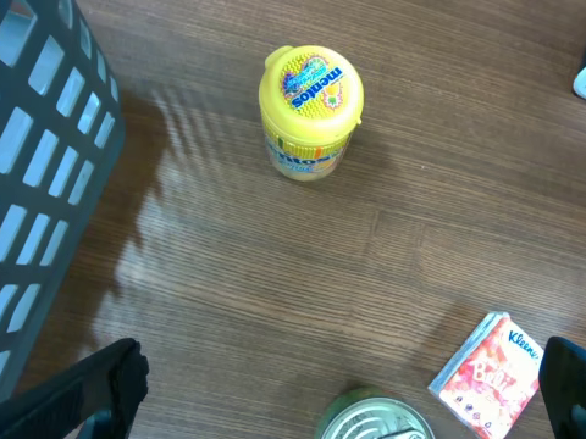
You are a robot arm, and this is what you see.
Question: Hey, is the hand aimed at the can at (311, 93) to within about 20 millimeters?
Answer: Nope

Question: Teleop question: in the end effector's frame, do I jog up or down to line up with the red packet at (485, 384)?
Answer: It's down.

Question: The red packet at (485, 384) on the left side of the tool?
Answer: Nope

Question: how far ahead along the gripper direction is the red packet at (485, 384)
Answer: Looks like 11.1 centimeters.

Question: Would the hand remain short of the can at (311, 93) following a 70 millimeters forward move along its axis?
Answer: Yep

